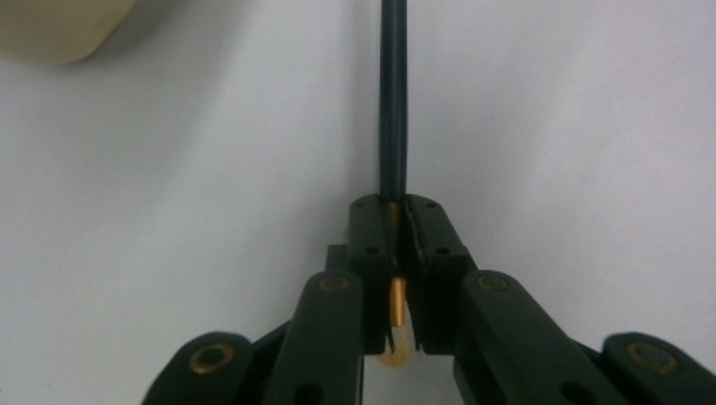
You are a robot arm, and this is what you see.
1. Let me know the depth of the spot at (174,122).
10 cm.
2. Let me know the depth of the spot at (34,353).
10 cm.
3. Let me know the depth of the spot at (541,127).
12 cm.
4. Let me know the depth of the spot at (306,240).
11 cm.
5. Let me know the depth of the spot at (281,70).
11 cm.
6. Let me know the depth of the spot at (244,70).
11 cm.
